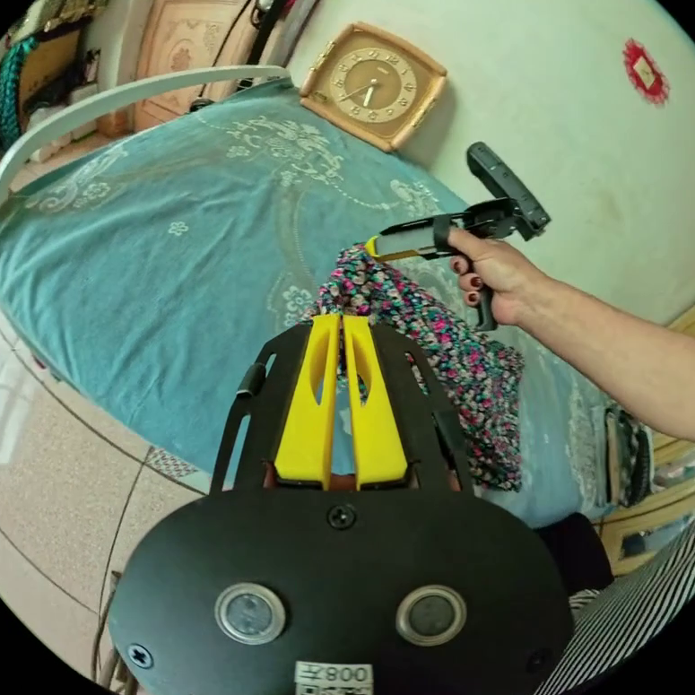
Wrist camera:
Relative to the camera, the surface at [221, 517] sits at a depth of 0.05 m.
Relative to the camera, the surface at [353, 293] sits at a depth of 0.34 m.
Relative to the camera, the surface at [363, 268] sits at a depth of 0.37 m.
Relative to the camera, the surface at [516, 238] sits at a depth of 0.95 m.
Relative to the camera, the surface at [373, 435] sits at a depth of 0.07 m.
